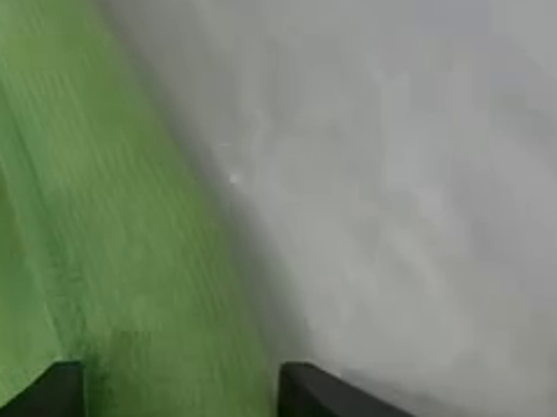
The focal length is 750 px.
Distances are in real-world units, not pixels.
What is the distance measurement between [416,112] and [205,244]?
0.038 meters

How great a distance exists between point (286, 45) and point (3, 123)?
5.6 centimetres

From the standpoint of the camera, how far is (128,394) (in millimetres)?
117

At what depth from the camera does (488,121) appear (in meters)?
0.120

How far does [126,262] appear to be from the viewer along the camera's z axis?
4.86 inches

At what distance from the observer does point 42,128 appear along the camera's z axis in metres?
0.135

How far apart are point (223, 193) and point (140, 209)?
16 millimetres

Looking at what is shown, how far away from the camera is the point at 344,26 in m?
0.132

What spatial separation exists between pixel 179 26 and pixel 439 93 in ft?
0.165

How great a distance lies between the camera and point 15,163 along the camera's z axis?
0.139 meters

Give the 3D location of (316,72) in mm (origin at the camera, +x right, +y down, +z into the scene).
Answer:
(6, -22, 132)

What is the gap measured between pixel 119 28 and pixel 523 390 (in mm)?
97

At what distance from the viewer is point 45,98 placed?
0.136 metres

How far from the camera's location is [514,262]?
11.4 centimetres

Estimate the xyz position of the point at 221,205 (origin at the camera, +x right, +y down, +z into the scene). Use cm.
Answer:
(-1.0, -0.1, 13.3)

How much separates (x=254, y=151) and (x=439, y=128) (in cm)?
3.0

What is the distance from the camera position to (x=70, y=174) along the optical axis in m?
0.129

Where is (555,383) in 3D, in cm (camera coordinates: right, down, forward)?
(3.7, 2.4, 10.9)
